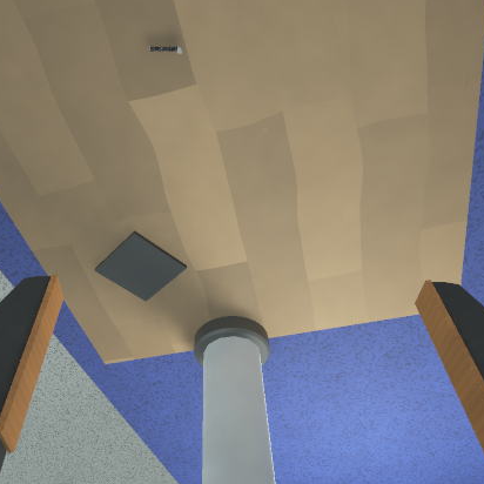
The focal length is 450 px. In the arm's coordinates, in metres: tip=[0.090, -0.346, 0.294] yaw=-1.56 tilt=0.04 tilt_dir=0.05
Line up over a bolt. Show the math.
Bolt: pixel (167, 48)
Where the gripper would land: (217, 20)
Gap right in the image ≈ -0.037 m
Gap up in the image ≈ -0.019 m
Image right, in the arm's axes = (cos(yaw), sin(yaw)) = (cos(-1.56), sin(-1.56)) = (0.011, -1.000)
Image up, in the arm's axes = (-sin(yaw), cos(yaw)) = (1.000, 0.011)
Move = gap right × image right + gap up × image up = -0.037 × (0.011, -1.000) + (-0.019) × (1.000, 0.011) = (-0.019, 0.037) m
Goal = tip + move = (0.090, -0.346) + (-0.019, 0.037) = (0.071, -0.309) m
Length of the move = √((-0.019)² + 0.037²) = 0.042 m
Lined up to begin with (within 0.02 m)? 0.042 ≥ 0.02, so no
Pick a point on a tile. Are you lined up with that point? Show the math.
Tile: pixel (140, 267)
Where the gripper would land: (217, 20)
Gap right in the image ≈ -0.073 m
Gap up in the image ≈ -0.243 m
Image right, in the arm's axes = (cos(yaw), sin(yaw)) = (cos(-1.56), sin(-1.56)) = (0.011, -1.000)
Image up, in the arm's axes = (-sin(yaw), cos(yaw)) = (1.000, 0.011)
Move = gap right × image right + gap up × image up = -0.073 × (0.011, -1.000) + (-0.243) × (1.000, 0.011) = (-0.244, 0.070) m
Goal = tip + move = (0.090, -0.346) + (-0.244, 0.070) = (-0.154, -0.276) m
Length of the move = √((-0.244)² + 0.070²) = 0.254 m
Lined up (within 0.02 m)? 0.254 ≥ 0.02, so no
